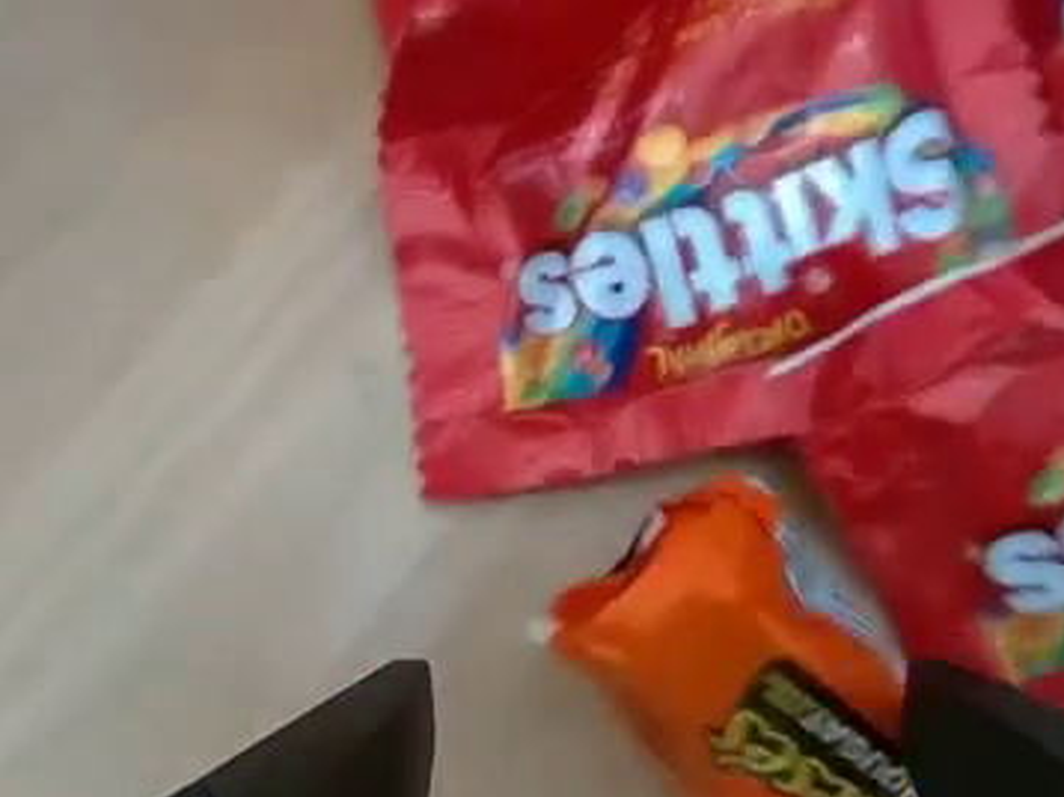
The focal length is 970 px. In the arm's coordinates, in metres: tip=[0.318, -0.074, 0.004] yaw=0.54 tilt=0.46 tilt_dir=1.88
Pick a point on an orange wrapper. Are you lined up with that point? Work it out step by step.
Orange wrapper: pixel (723, 637)
Spot straight below the gripper: (665, 708)
Gap right in the picture ≈ 0.006 m
Gap up in the picture ≈ 0.008 m
Picture right, in the arm's axes = (cos(yaw), sin(yaw)) = (cos(0.54), sin(0.54)) = (0.858, 0.514)
Picture up, in the arm's axes = (-sin(yaw), cos(yaw)) = (-0.514, 0.858)
Move = gap right × picture right + gap up × picture up = 0.006 × (0.858, 0.514) + 0.008 × (-0.514, 0.858) = (0.001, 0.010) m
Goal = tip + move = (0.318, -0.074) + (0.001, 0.010) = (0.319, -0.064) m
Length of the move = √(0.001² + 0.010²) = 0.010 m
Lined up (within 0.02 m)? 0.010 < 0.02, so yes
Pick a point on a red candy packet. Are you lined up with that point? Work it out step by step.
Red candy packet: pixel (691, 168)
Spot straight below the gripper: (665, 708)
Gap right in the picture ≈ 0.004 m
Gap up in the picture ≈ 0.065 m
Picture right, in the arm's axes = (cos(yaw), sin(yaw)) = (cos(0.54), sin(0.54)) = (0.858, 0.514)
Picture up, in the arm's axes = (-sin(yaw), cos(yaw)) = (-0.514, 0.858)
Move = gap right × picture right + gap up × picture up = 0.004 × (0.858, 0.514) + 0.065 × (-0.514, 0.858) = (-0.030, 0.058) m
Goal = tip + move = (0.318, -0.074) + (-0.030, 0.058) = (0.288, -0.016) m
Length of the move = √((-0.030)² + 0.058²) = 0.065 m
Lined up (within 0.02 m)? 0.065 ≥ 0.02, so no
